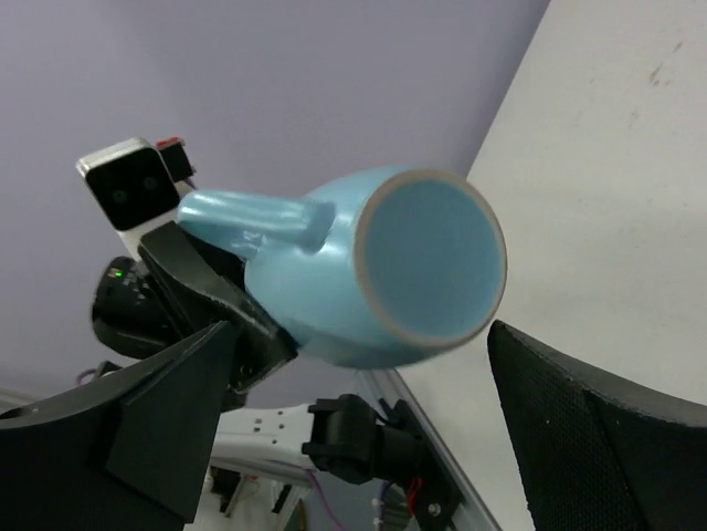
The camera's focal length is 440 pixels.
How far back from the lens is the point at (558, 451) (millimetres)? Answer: 96
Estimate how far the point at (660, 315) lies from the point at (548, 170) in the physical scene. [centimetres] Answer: 25.9
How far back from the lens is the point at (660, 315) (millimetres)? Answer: 344
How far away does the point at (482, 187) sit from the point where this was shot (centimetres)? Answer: 68.5
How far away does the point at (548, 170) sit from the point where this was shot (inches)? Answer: 21.5
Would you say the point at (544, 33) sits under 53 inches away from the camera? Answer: yes
